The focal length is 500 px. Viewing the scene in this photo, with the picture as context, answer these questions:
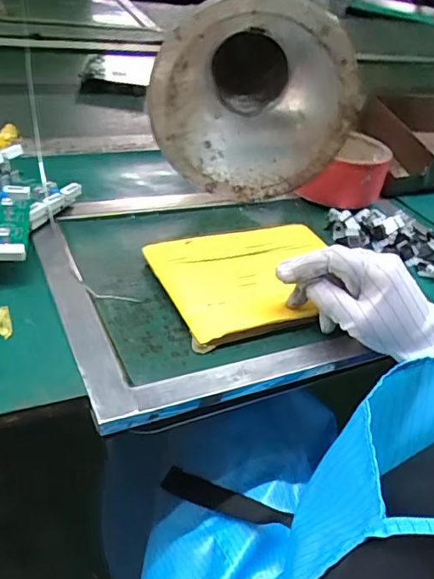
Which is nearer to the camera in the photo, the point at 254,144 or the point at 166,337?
the point at 166,337

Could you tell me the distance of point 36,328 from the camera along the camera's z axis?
39.7cm

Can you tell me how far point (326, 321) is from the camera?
438mm

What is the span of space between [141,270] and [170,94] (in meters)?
0.198

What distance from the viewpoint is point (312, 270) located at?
416 mm

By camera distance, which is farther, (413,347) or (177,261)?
(177,261)

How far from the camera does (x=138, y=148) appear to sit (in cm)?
69.9

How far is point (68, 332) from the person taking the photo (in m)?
0.397

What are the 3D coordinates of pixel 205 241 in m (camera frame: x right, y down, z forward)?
(-0.013, -0.049, 0.519)

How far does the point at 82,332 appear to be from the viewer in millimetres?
400

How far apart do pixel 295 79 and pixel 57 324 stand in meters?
0.400

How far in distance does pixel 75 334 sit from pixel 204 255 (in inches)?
6.23

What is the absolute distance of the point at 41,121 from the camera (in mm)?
786

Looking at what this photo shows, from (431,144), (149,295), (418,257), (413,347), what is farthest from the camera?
(431,144)

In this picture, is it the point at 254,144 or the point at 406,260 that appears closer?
the point at 406,260

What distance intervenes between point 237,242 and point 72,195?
179 millimetres

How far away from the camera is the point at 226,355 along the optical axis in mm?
410

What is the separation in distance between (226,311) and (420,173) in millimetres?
413

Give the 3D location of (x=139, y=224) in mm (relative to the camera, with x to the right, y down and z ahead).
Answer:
(-86, -72, 557)

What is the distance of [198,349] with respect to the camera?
1.347 feet

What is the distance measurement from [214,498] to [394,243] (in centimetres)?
34.4

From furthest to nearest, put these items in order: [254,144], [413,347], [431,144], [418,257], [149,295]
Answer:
1. [431,144]
2. [254,144]
3. [418,257]
4. [149,295]
5. [413,347]

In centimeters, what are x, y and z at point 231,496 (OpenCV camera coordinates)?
(1.3, 18.7, 44.3)
